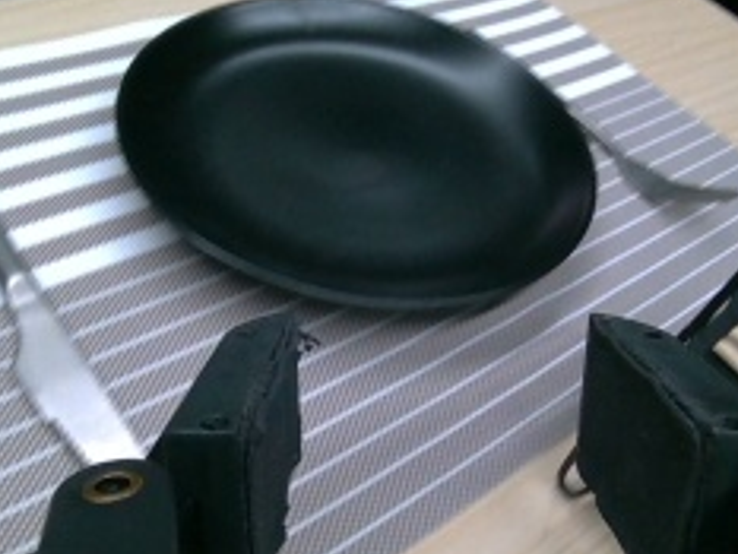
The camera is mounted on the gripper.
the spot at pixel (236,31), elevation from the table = 22 mm.
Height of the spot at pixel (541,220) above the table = 16 mm.
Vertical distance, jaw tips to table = 118 mm.
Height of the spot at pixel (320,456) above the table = 0 mm.
